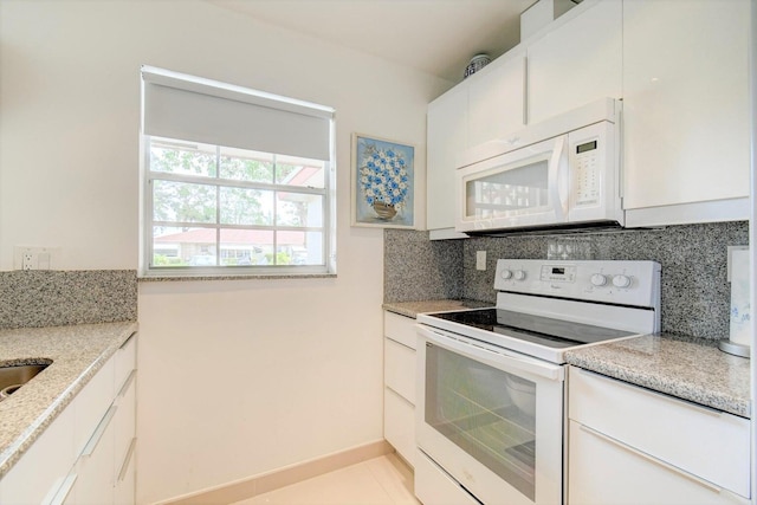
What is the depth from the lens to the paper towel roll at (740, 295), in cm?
105.0
